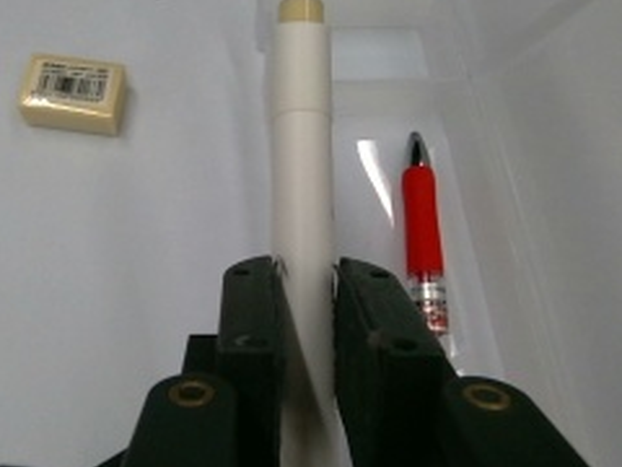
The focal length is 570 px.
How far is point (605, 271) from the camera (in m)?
0.160
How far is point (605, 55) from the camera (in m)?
0.159
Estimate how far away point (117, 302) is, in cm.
18.1
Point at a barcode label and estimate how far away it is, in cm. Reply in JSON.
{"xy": [76, 84], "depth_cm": 19.2}
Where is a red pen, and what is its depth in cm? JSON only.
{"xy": [418, 177], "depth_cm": 19.3}
